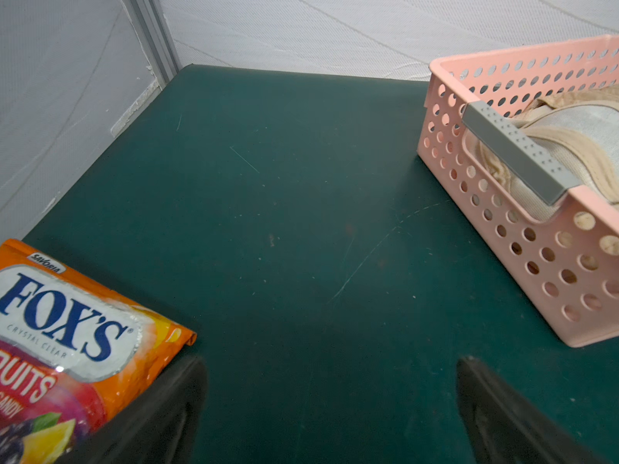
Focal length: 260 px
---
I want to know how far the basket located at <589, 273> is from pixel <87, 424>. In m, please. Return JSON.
{"answer_m": 0.253}
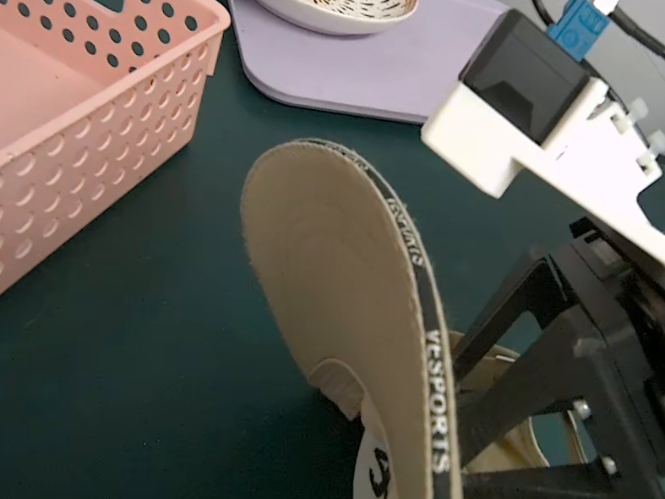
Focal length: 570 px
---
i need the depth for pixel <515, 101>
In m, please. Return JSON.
{"answer_m": 0.148}
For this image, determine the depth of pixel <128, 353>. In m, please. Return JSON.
{"answer_m": 0.271}
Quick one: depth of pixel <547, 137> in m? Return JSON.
{"answer_m": 0.145}
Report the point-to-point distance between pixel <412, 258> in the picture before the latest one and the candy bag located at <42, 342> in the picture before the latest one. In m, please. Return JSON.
{"answer_m": 0.225}
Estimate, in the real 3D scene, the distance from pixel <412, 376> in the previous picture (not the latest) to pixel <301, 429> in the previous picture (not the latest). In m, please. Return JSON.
{"answer_m": 0.066}
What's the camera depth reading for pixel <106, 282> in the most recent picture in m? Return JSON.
{"answer_m": 0.291}
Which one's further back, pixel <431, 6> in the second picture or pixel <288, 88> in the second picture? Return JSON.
{"answer": "pixel <431, 6> in the second picture"}
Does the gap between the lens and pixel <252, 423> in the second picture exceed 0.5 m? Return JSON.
{"answer": false}
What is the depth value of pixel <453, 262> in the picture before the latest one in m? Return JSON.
{"answer_m": 0.186}
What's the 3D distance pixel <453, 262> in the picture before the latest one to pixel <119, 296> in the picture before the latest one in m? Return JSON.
{"answer_m": 0.228}
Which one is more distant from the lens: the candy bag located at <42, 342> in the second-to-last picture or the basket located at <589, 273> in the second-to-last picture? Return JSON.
{"answer": "candy bag"}
